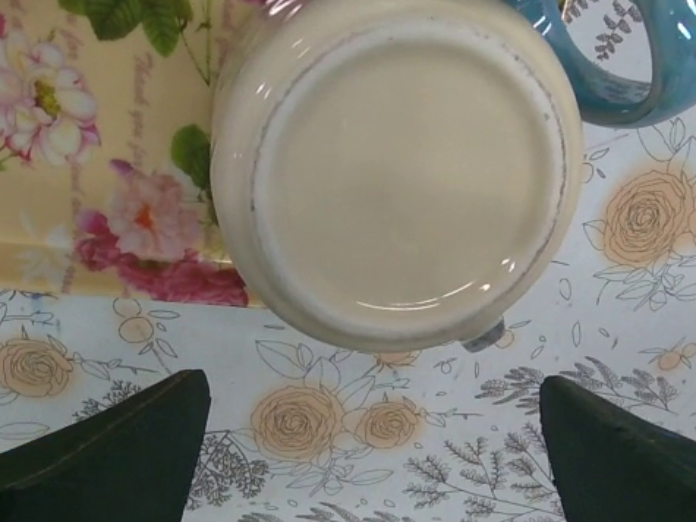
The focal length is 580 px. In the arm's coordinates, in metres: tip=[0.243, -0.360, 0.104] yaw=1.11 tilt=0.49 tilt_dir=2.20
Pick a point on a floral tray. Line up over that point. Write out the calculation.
Floral tray: at (68, 75)
Spot straight below the gripper: (322, 275)
Error right in the image ≈ -0.076 m
Error up in the image ≈ 0.073 m
Image right, in the arm's axes = (cos(yaw), sin(yaw)) = (cos(1.11), sin(1.11)) = (0.445, 0.896)
Image up, in the arm's axes = (-sin(yaw), cos(yaw)) = (-0.896, 0.445)
Move = error right × image right + error up × image up = -0.076 × (0.445, 0.896) + 0.073 × (-0.896, 0.445) = (-0.099, -0.036) m
Target = tip + move = (0.243, -0.360) + (-0.099, -0.036) = (0.144, -0.396) m
Length of the move = √((-0.099)² + (-0.036)²) = 0.105 m
Lined up to begin with (within 0.02 m)? 0.105 ≥ 0.02, so no
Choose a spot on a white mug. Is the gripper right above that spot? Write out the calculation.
White mug: at (399, 137)
Spot straight below the gripper: (322, 275)
Error right in the image ≈ 0.004 m
Error up in the image ≈ 0.063 m
Image right, in the arm's axes = (cos(yaw), sin(yaw)) = (cos(1.11), sin(1.11)) = (0.445, 0.896)
Image up, in the arm's axes = (-sin(yaw), cos(yaw)) = (-0.896, 0.445)
Move = error right × image right + error up × image up = 0.004 × (0.445, 0.896) + 0.063 × (-0.896, 0.445) = (-0.055, 0.032) m
Target = tip + move = (0.243, -0.360) + (-0.055, 0.032) = (0.188, -0.328) m
Length of the move = √((-0.055)² + 0.032²) = 0.064 m
Lined up (within 0.02 m)? 0.064 ≥ 0.02, so no
